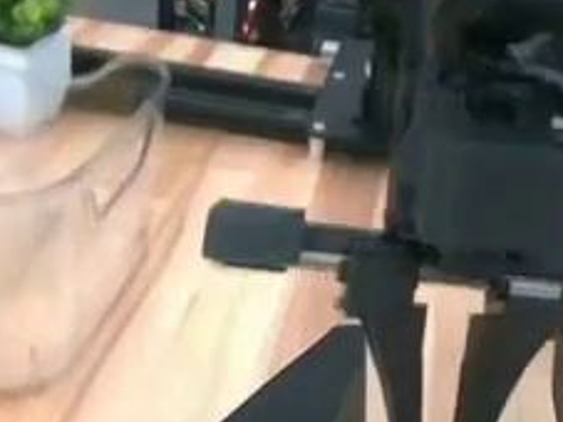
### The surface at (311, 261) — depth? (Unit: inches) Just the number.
11.1

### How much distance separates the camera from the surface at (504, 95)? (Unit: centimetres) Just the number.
23.6

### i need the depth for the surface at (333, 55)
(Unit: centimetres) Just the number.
72.1

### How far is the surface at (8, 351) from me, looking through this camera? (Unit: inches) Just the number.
14.7

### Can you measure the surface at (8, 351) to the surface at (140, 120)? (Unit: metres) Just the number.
0.119

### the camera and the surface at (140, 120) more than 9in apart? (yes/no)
yes

